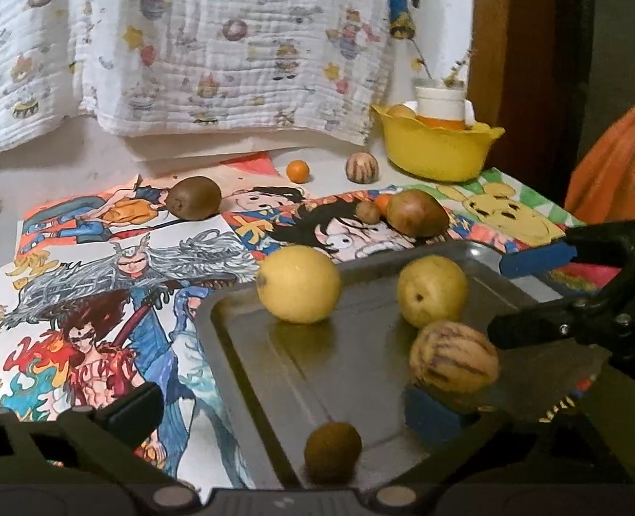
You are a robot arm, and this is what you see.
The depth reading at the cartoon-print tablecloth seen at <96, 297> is 27cm.
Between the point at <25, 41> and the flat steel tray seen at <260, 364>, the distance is 45cm.
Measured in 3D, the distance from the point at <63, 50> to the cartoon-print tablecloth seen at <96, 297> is 33cm.
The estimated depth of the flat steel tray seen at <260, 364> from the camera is 24cm.
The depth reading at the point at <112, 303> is 26cm.
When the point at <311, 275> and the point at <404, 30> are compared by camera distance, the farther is the point at <404, 30>.
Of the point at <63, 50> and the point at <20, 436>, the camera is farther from the point at <63, 50>.
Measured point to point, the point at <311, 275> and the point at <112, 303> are 16cm apart.
